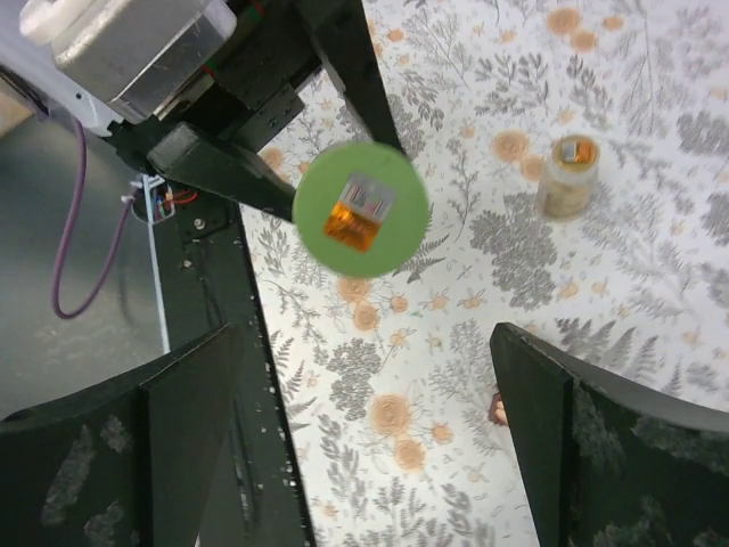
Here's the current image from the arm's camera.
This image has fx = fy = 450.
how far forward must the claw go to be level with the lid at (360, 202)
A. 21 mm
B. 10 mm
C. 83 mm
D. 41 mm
D

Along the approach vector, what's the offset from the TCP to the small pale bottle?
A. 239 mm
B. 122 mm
A

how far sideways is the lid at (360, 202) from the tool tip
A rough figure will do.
1 mm left.

